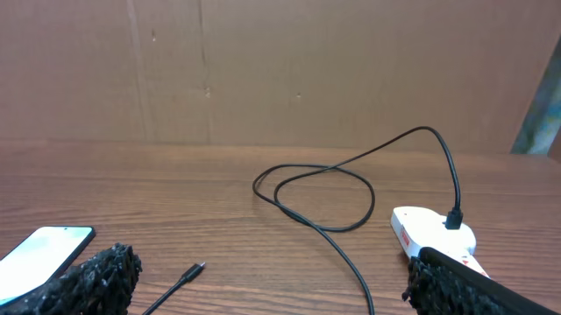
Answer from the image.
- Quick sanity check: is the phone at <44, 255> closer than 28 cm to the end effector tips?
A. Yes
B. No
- B
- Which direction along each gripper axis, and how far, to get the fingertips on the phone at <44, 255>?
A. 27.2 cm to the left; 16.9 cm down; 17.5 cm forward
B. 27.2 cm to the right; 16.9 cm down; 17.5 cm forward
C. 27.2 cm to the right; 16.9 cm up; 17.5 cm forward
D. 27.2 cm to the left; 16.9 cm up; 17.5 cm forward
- A
